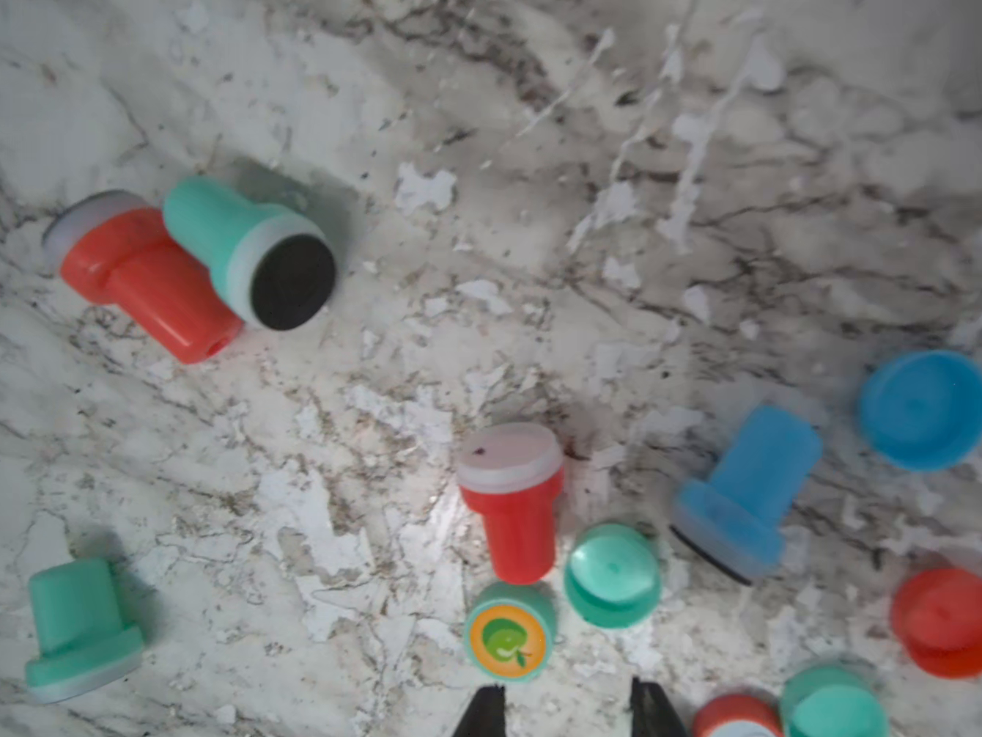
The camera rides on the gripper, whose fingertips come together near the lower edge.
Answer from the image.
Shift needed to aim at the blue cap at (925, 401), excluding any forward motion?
8.8 centimeters to the right / 4.2 centimeters up.
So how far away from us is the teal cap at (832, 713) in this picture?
13.7 centimeters.
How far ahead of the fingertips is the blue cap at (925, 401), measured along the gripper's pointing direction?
4.8 centimeters.
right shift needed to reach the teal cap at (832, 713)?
Yes.
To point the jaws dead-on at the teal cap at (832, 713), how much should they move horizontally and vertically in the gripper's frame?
7.7 centimeters to the right / 3.8 centimeters down.
